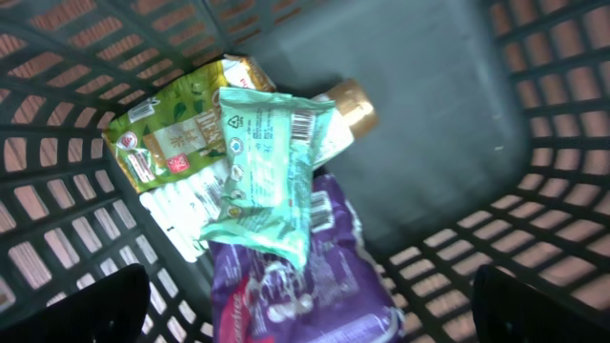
Which horizontal and vertical shift centers the end effector on the green packet at pixel (272, 120)? Tell me briefly.
Answer:
Needs 0.9in to the left and 0.3in up to point at the green packet at pixel (272, 120).
Does the purple packet at pixel (325, 305) lie closer than 9.8in to the tips of the claw?
Answer:
yep
how far ahead of the gripper tips is the green packet at pixel (272, 120) along its axis
Tell me briefly.
Answer:
5.6in or so.
